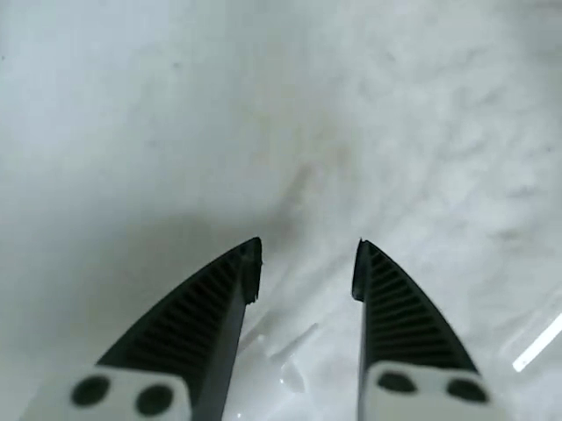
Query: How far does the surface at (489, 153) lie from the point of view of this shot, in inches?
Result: About 6 in from the camera.
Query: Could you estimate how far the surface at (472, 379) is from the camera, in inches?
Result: It's about 3 in away.
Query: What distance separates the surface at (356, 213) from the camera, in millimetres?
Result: Roughly 151 mm from the viewpoint.
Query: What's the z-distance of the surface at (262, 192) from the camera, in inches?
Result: It's 6 in away.
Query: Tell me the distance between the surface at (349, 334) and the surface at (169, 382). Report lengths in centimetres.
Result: approx 9 cm
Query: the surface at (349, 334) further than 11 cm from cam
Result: Yes
